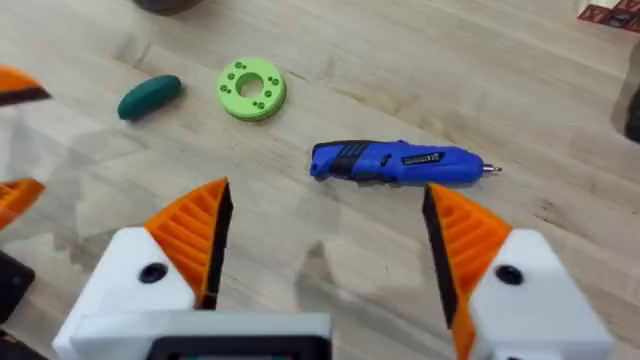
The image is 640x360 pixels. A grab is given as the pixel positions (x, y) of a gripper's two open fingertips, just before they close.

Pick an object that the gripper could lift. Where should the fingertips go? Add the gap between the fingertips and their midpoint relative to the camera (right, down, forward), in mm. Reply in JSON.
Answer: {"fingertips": [[144, 78], [164, 120]], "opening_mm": 73, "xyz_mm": [-232, -102, 498]}

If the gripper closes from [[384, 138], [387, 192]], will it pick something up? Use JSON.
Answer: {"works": true}

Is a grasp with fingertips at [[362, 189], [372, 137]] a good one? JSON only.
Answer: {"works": true}

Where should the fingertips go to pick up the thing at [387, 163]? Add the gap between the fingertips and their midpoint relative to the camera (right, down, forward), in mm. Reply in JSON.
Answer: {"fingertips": [[392, 192], [394, 138]], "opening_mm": 70, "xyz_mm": [85, -12, 453]}

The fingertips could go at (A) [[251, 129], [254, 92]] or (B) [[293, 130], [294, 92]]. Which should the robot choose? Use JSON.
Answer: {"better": "A", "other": "misses"}

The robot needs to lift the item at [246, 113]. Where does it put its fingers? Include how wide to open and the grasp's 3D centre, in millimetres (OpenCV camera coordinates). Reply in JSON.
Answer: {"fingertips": [[253, 89], [284, 117]], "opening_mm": 60, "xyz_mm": [-75, -96, 492]}

